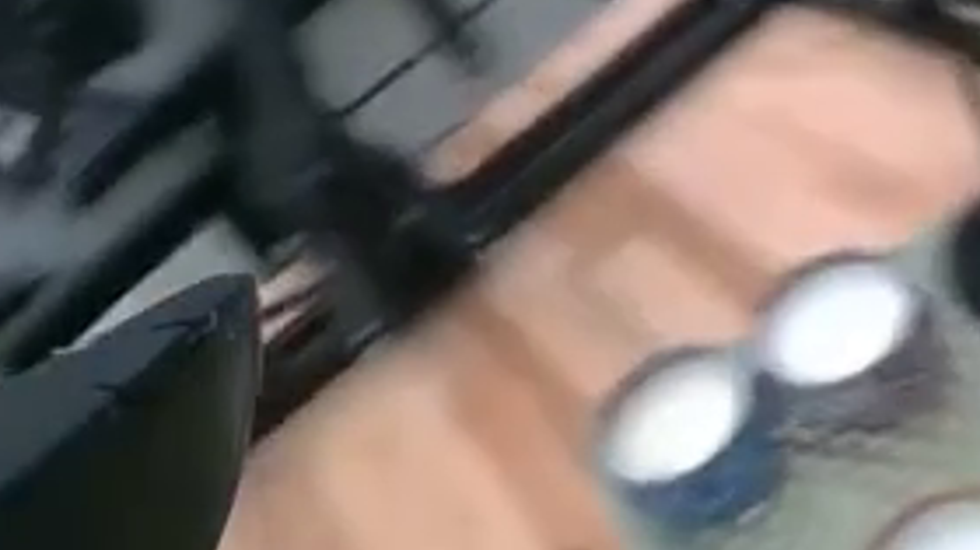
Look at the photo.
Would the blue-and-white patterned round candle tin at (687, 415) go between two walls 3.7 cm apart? No
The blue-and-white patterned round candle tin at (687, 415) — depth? Around 392 mm.
